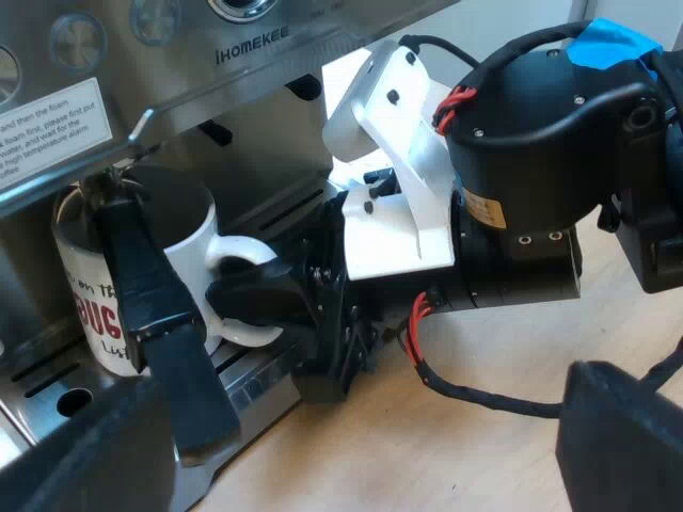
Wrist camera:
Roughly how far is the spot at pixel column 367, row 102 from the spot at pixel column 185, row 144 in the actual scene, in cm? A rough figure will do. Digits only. 17
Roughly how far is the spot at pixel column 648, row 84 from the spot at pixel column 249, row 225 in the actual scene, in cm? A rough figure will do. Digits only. 31
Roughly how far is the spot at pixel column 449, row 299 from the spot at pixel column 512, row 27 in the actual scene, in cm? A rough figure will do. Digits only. 113
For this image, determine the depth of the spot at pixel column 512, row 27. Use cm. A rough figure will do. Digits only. 128
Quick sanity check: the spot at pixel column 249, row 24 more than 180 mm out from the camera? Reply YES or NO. YES
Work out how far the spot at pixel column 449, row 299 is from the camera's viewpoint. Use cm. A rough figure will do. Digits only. 30
